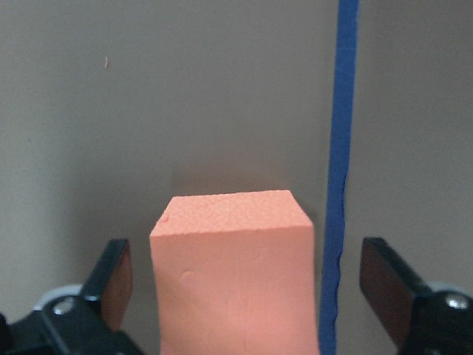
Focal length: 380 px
The camera depth at the orange block is 13 centimeters.
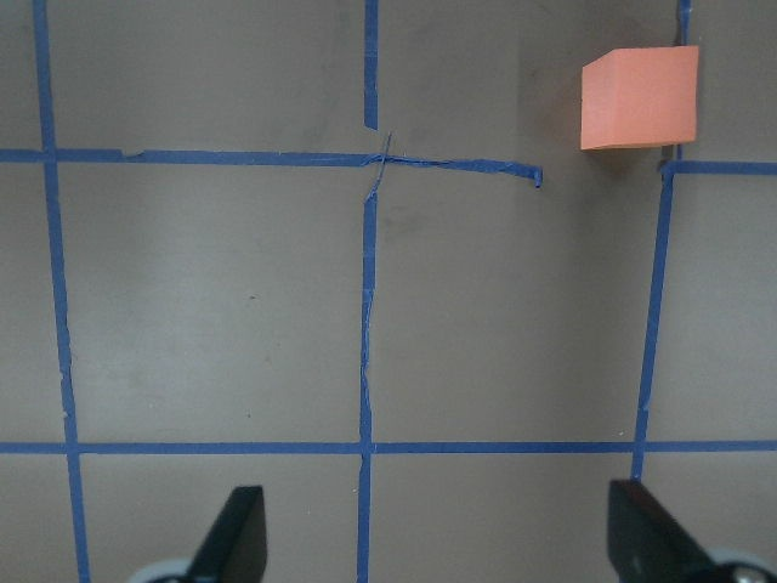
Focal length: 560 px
The camera depth at the orange block is 38 centimeters.
